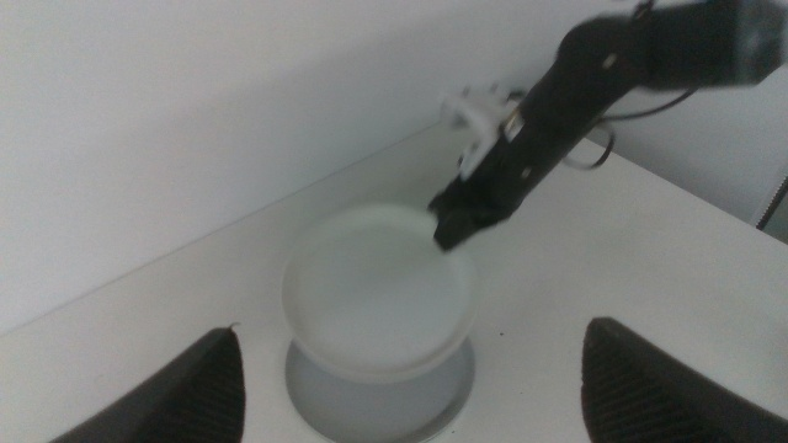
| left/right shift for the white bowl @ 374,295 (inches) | 0.9 to the left |
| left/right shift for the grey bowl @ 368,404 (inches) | 1.1 to the left |
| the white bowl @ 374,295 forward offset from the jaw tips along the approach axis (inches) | 14.7 |
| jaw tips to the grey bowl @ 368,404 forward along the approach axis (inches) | 13.0 |
